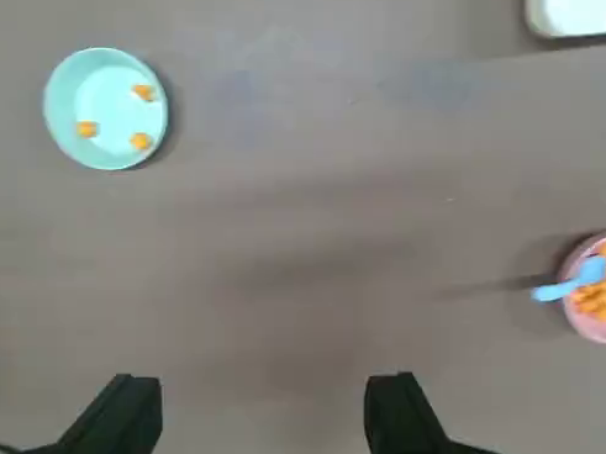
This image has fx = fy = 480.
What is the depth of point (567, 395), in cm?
62.3
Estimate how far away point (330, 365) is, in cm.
60.2
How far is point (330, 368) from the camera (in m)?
0.603
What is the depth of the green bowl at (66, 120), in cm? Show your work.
Actual size ≈ 12.1 cm
Edge pixels: (106, 48), (106, 169)
Size in the image = 169 - 48 = 121 px
Depth = focal length × actual size / size in the image = 480 × 12.1 / 121 = 48.0 cm
